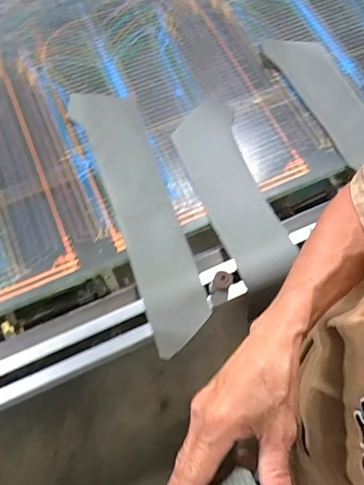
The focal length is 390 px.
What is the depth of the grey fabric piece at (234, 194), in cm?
59.6
